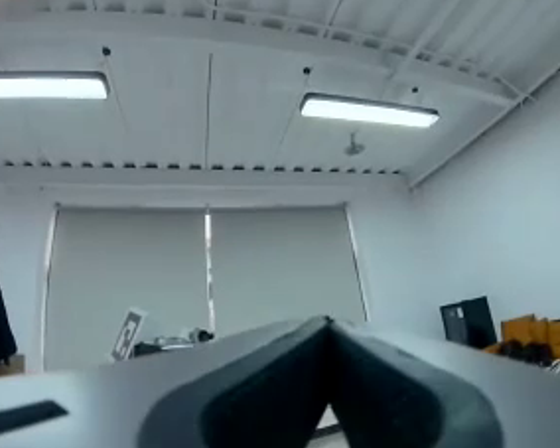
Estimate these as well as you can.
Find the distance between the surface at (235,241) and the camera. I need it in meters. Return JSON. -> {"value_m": 3.503}
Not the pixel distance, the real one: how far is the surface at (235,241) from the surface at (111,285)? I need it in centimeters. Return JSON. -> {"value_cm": 144.3}
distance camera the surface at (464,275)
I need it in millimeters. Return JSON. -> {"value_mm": 3163}
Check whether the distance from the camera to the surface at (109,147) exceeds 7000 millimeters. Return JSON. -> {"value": false}
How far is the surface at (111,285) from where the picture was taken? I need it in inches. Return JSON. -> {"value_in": 122.1}
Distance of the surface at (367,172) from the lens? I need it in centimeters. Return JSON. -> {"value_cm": 384.6}
